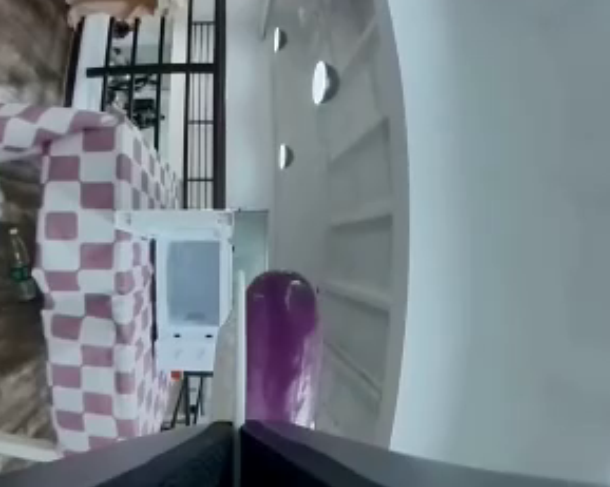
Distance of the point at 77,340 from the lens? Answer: 0.626 metres
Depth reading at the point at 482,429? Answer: 2.316 metres
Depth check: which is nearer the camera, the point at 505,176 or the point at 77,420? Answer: the point at 77,420
